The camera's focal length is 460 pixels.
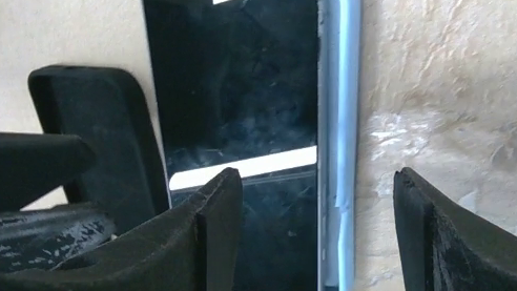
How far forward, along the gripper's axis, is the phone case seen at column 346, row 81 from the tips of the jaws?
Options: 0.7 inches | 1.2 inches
1.2 inches
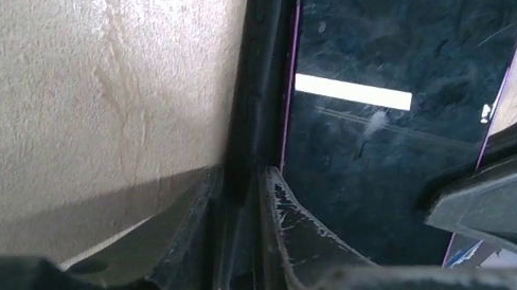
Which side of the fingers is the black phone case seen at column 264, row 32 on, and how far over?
0.3 inches right
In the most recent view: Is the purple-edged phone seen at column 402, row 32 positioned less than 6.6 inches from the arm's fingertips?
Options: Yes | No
Yes
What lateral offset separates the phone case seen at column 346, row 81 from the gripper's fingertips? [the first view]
0.4 inches right
